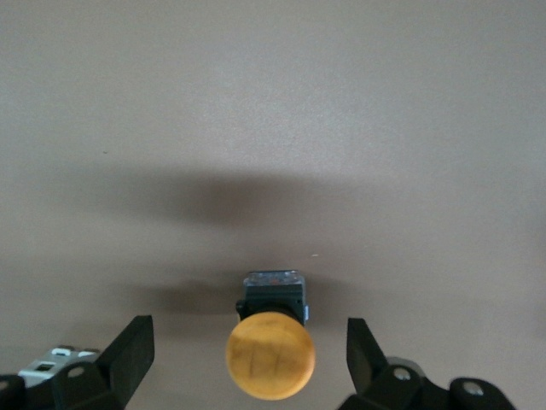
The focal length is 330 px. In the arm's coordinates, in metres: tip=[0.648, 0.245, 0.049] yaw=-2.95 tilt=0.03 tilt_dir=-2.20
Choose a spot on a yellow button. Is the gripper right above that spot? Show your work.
Yellow button: pixel (269, 354)
Going straight down, the gripper lands at: (253, 326)
Error right in the picture ~ 0.007 m
Error up in the picture ~ 0.000 m
Picture right, in the arm's axes = (cos(yaw), sin(yaw)) = (cos(-2.95), sin(-2.95)) = (-0.982, -0.190)
Picture up, in the arm's axes = (-sin(yaw), cos(yaw)) = (0.190, -0.982)
Move = error right * picture right + error up * picture up = 0.007 * (-0.982, -0.190) + 0.000 * (0.190, -0.982) = (-0.007, -0.001) m
New position = tip + move = (0.648, 0.245) + (-0.007, -0.001) = (0.641, 0.244) m
Distance to move = sqrt((-0.007)**2 + (-0.001)**2) = 0.007 m
Lined up (within 0.02 m)? 0.007 < 0.02, so yes
